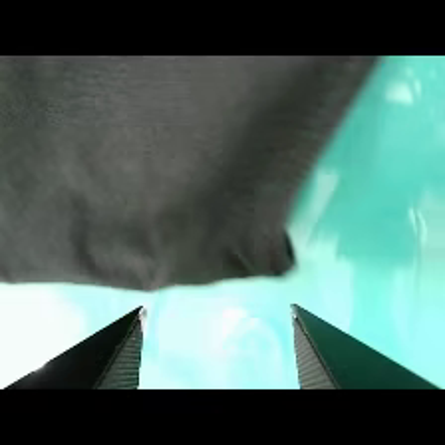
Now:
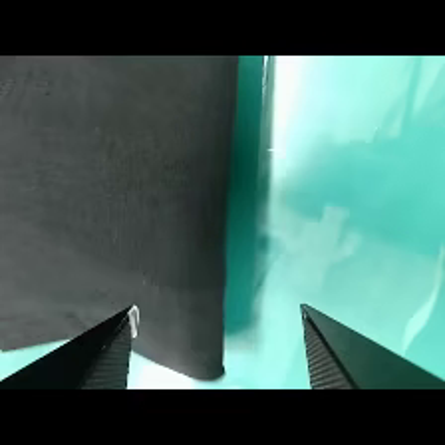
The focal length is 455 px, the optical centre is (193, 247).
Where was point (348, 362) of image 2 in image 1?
on the gripper
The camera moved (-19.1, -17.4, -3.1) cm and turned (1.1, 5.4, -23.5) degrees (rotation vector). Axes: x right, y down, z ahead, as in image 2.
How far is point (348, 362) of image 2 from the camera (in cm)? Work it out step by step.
Same point in image 1: it moves with the camera, so can't triangulate
Depth ≈ 11.8 cm
